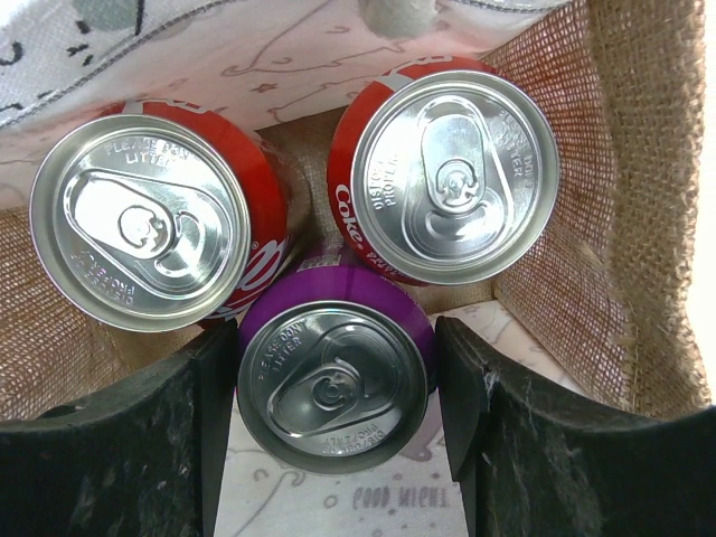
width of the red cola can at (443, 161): 61 mm
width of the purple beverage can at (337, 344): 60 mm
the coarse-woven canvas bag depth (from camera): 93 mm
